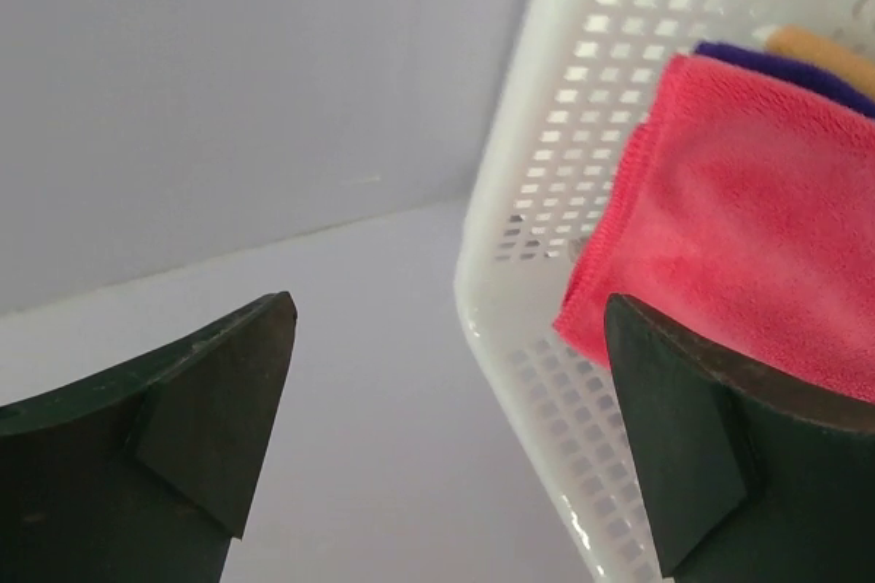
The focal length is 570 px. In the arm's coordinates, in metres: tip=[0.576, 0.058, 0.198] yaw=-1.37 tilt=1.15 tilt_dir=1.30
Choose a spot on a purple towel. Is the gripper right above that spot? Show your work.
Purple towel: at (792, 72)
Where the gripper would land: (782, 210)
Gap right in the picture: about -0.017 m
Gap up in the picture: about 0.044 m
Picture right, in the arm's axes = (cos(yaw), sin(yaw)) = (cos(-1.37), sin(-1.37)) = (0.199, -0.980)
Picture up, in the arm's axes = (-sin(yaw), cos(yaw)) = (0.980, 0.199)
Move = gap right * picture right + gap up * picture up = -0.017 * (0.199, -0.980) + 0.044 * (0.980, 0.199) = (0.040, 0.025) m
Target = tip + move = (0.576, 0.058) + (0.040, 0.025) = (0.616, 0.083) m
Length of the move = sqrt(0.040^2 + 0.025^2) = 0.047 m
Lined up (within 0.02 m)? 0.047 >= 0.02, so no
